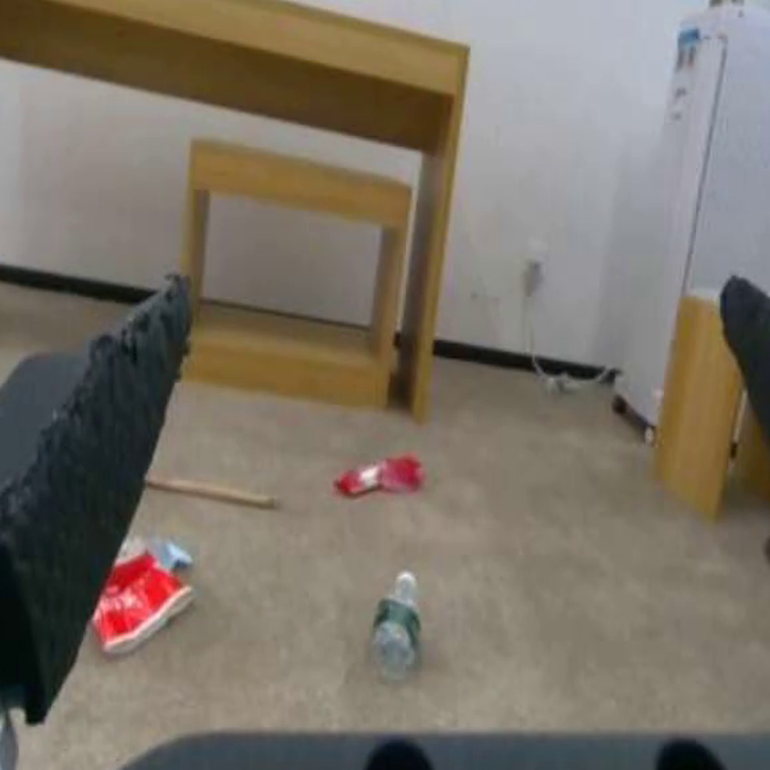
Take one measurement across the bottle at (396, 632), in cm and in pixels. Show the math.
True size ~ 13.8 cm
Edges: (396, 577), (396, 673)
Size in the image = 673 - 577 = 96 px
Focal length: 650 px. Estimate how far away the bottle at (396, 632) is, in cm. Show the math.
Depth = focal length * true size / size in the image = 650 * 13.8 / 96 = 93.4 cm
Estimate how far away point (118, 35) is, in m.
1.675
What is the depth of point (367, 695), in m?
0.842
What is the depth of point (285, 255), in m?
2.220
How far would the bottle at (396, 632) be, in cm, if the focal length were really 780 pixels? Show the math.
Depth = focal length * true size / size in the image = 780 * 13.8 / 96 = 112.1 cm
